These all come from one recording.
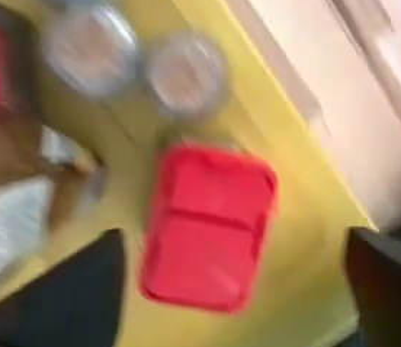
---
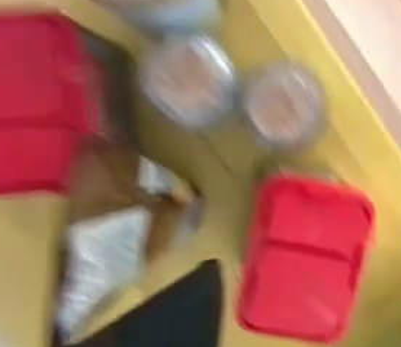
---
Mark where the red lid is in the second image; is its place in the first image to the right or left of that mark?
left
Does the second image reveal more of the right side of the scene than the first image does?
no
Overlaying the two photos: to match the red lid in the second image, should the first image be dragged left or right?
right
